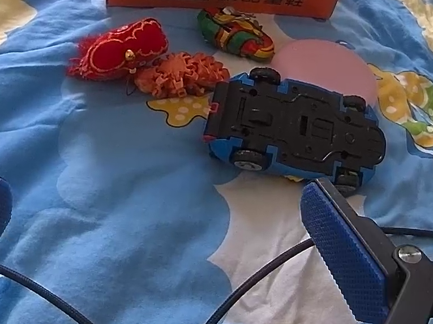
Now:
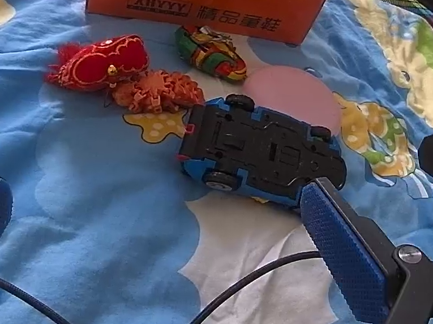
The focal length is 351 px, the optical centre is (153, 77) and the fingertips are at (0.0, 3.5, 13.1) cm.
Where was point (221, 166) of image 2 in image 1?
[248, 144]
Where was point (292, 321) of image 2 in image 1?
[333, 309]
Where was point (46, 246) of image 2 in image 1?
[67, 238]
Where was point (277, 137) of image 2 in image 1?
[307, 109]
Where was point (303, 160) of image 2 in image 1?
[337, 133]
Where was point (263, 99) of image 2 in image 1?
[290, 72]
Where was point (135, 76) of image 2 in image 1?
[156, 60]
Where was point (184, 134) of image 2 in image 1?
[209, 114]
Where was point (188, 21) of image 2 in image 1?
[210, 4]
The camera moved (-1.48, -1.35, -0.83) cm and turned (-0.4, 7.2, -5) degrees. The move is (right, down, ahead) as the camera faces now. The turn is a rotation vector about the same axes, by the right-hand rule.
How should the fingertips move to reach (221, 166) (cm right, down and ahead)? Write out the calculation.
Same point in image 1: (248, 144)
Lens distortion: small
Without the rotation = (248, 144) rotated by (0.4, -7.2, 5) degrees = (196, 146)
Disparity in x = 196 - 221 = -25 px
Pixels from centre = 196 - 153 = 43 px
Depth = (focal length × move right - pixels from centre × move ahead) / disparity = (351 × (-1.48) - 43 × (-0.83)) / (-25) = (-519.48 - (-35.69)) / (-25) = -483.79 / (-25) = 19.4 cm
Right of the camera ≈ 3.9 cm
Down from the camera ≈ 5.1 cm
Offset = (right, down, depth) - fingertips = (3.9, 5.1, 19.4) - (0.0, 3.5, 13.1) = (3.9, 1.6, 6.3) cm
Between the fingers? no
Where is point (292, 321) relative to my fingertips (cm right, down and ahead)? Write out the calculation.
Same point in image 1: (333, 309)
Lens distortion: large, but it has little effect on this depth
Without the rotation = (333, 309) rotated by (0.4, -7.2, 5) degrees = (261, 306)
Disparity in x = 261 - 292 = -31 px
Pixels from centre = 261 - 153 = 108 px
Depth = (focal length × move right - pixels from centre × move ahead) / disparity = (351 × (-1.48) - 108 × (-0.83)) / (-31) = (-519.48 - (-89.64)) / (-31) = -429.84 / (-31) = 13.9 cm
Right of the camera ≈ 7.3 cm
Down from the camera ≈ 12.8 cm
Offset = (right, down, depth) - fingertips = (7.3, 12.8, 13.9) - (0.0, 3.5, 13.1) = (7.3, 9.3, 0.8) cm
Between the fingers? no
